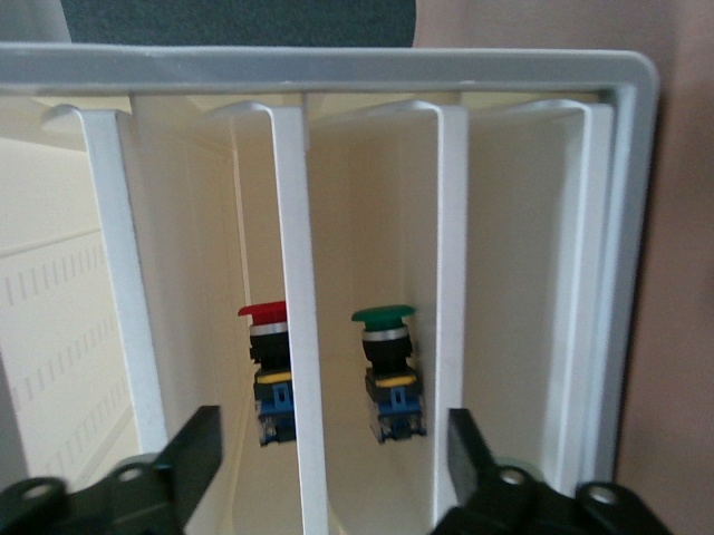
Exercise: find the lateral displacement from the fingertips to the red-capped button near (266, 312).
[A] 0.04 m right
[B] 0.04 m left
B
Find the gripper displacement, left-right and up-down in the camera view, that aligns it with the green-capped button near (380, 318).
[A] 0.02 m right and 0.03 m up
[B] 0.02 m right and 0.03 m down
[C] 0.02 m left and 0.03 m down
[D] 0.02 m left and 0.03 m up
A
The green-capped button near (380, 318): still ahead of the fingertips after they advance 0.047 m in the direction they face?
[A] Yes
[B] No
A
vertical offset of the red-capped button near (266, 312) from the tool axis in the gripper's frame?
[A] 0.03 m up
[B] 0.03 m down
A
